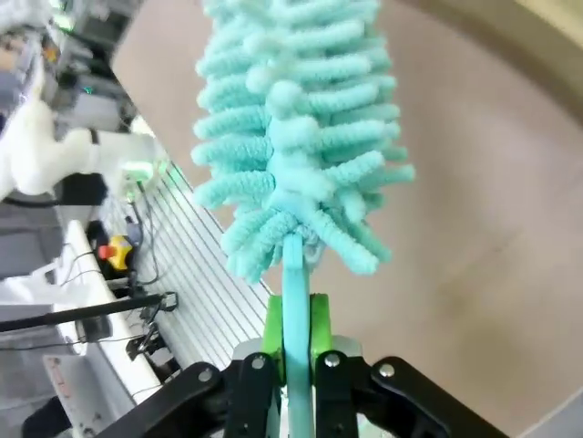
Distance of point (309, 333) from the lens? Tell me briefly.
Point (309, 333) is at a depth of 114 millimetres.
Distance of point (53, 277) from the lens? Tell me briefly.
Point (53, 277) is at a depth of 1017 millimetres.
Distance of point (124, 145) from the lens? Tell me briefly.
Point (124, 145) is at a depth of 796 millimetres.
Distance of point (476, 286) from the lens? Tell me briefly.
Point (476, 286) is at a depth of 329 millimetres.
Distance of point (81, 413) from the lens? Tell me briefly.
Point (81, 413) is at a depth of 746 millimetres.
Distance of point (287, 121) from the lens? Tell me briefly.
Point (287, 121) is at a depth of 105 millimetres.
